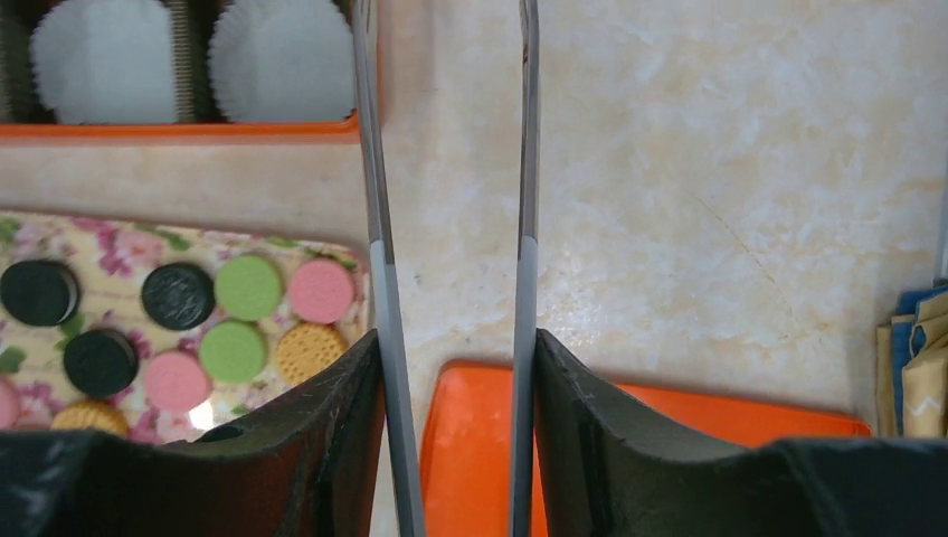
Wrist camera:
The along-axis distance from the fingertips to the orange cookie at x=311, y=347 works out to 93 millimetres.
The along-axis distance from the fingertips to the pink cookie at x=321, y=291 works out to 123 millimetres.
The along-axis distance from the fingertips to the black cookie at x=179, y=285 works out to 120 millimetres.
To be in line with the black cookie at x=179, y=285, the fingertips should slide 193 millimetres to the left.
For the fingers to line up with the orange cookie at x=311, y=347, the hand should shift 107 millimetres to the left.
